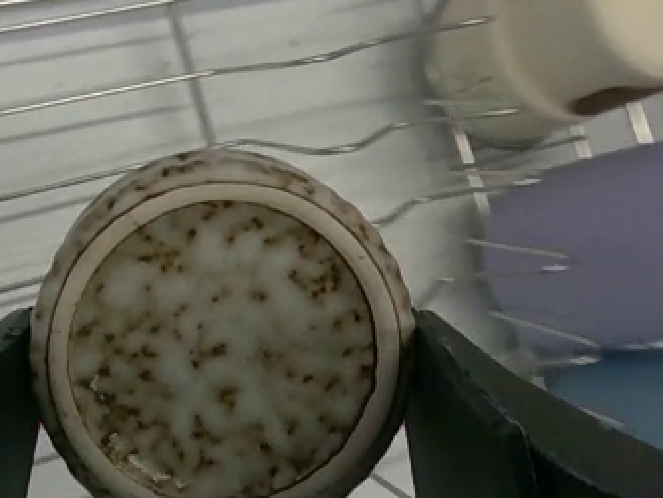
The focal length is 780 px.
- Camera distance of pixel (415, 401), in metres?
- 0.145 metres
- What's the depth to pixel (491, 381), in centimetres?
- 11.1 centimetres
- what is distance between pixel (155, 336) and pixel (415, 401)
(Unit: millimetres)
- 51 millimetres
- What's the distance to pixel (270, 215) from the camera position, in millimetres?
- 126 millimetres
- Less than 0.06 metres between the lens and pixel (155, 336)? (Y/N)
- N
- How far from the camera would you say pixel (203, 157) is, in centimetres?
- 12.7 centimetres
